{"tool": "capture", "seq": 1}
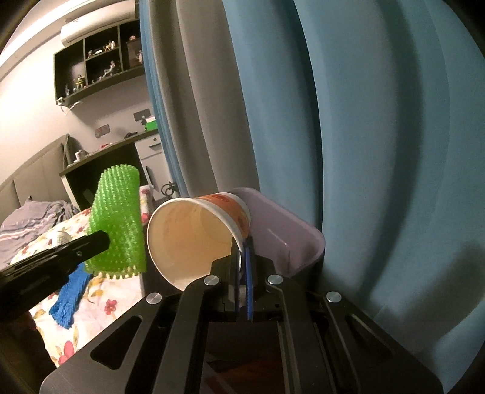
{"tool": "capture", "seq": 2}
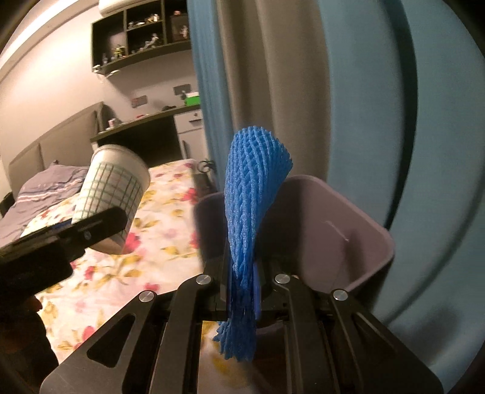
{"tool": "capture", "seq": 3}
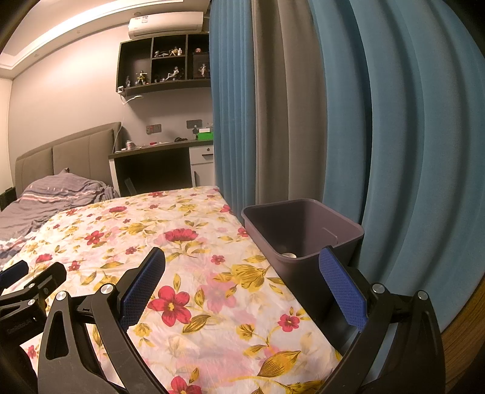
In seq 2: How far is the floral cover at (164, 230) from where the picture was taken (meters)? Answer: Estimated at 0.322 meters.
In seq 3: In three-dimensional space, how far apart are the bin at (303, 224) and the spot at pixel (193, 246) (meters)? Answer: I get 0.340 meters.
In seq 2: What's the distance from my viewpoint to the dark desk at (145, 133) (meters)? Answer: 1.353 meters or so.
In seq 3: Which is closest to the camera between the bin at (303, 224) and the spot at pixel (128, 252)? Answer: The spot at pixel (128, 252) is closer to the camera.
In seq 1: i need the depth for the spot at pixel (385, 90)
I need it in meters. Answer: Estimated at 0.077 meters.
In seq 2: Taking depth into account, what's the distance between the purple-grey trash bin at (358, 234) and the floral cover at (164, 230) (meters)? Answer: About 0.335 meters.
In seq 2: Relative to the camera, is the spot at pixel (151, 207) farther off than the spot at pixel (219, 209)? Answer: Yes.
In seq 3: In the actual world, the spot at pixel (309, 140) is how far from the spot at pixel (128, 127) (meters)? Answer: It's about 1.994 meters.
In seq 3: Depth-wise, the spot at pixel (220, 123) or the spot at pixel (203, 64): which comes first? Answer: The spot at pixel (220, 123), by the look of it.
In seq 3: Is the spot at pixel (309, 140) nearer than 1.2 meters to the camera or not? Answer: Yes.
